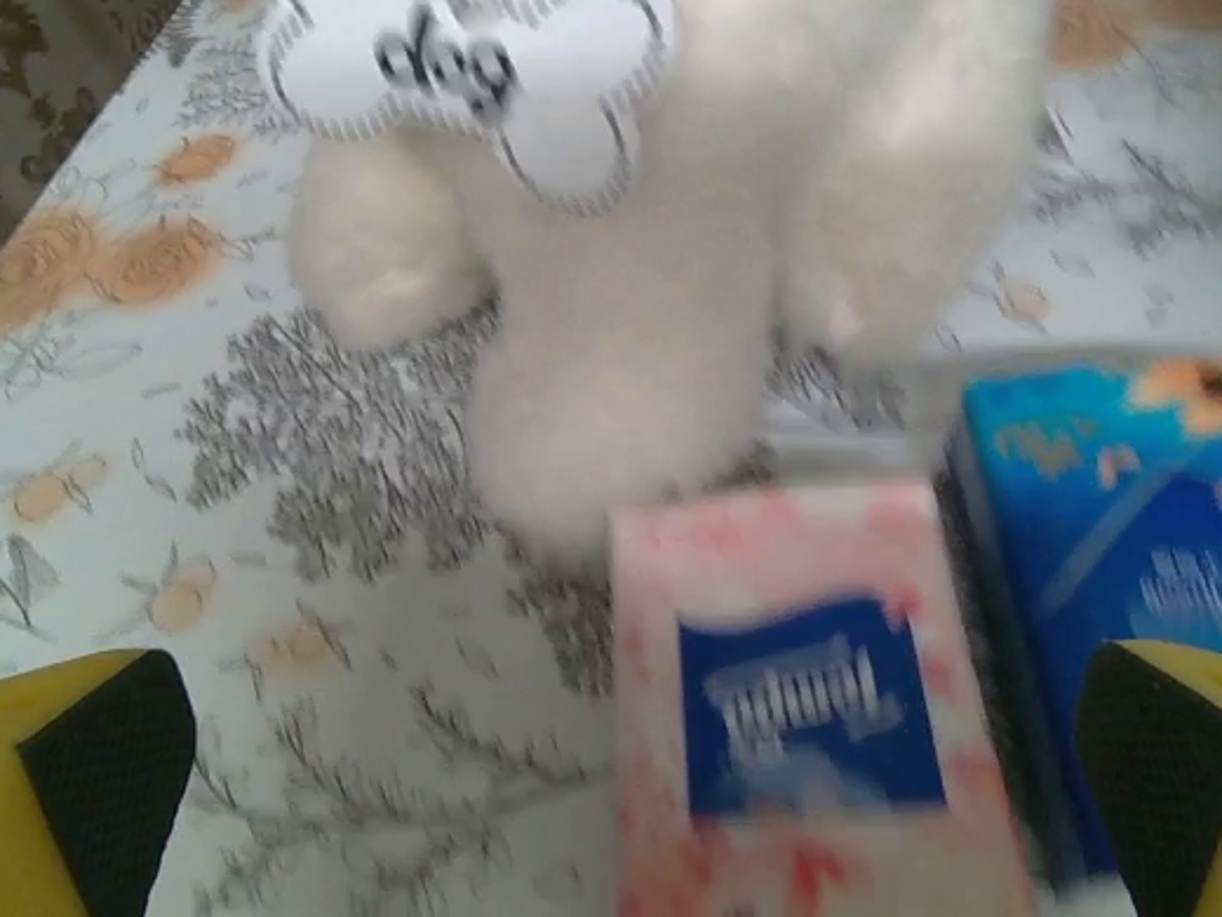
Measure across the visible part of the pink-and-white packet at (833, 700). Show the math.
Actual span ≈ 4.9 cm
Endpoints: (620, 702), (981, 699)
Span in the image = sqrt((981 - 620)^2 + (702 - 699)^2) = 361 px
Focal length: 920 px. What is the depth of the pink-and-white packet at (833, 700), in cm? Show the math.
Depth = focal length * actual span / span in the image = 920 * 4.9 / 361 = 12.5 cm
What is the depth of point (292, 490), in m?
0.191
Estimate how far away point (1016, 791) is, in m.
0.132
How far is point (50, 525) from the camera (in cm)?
19.4
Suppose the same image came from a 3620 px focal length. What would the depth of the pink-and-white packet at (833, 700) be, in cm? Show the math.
Depth = focal length * actual span / span in the image = 3620 * 4.9 / 361 = 49.1 cm
